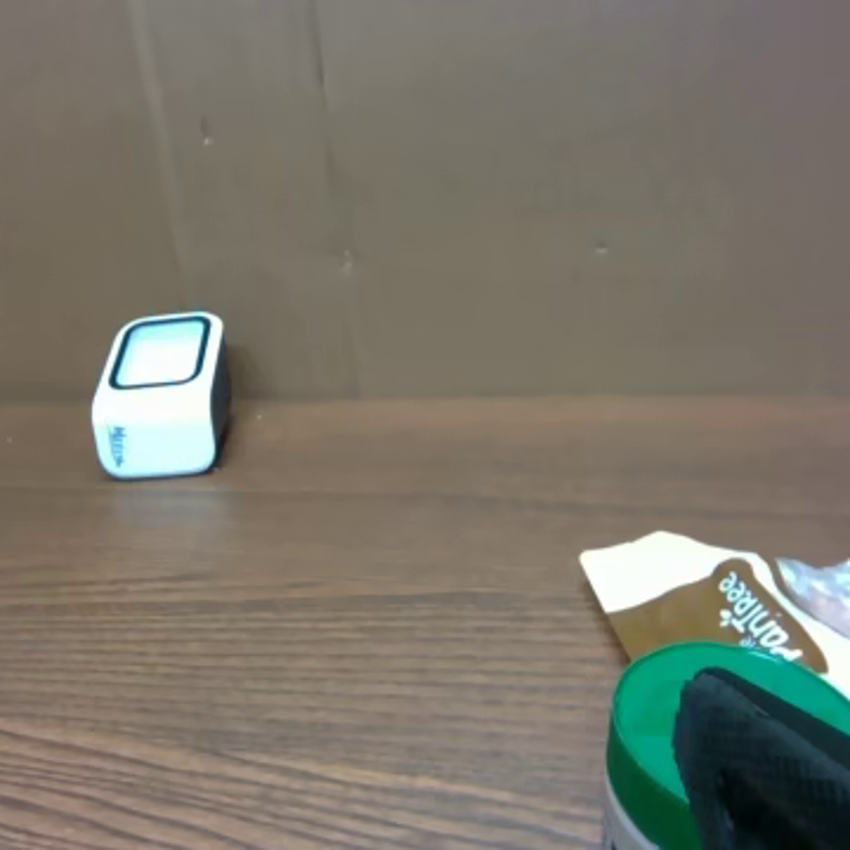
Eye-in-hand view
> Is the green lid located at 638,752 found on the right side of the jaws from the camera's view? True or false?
True.
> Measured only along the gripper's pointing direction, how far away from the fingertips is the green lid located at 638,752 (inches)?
Approx. 3.0 in.
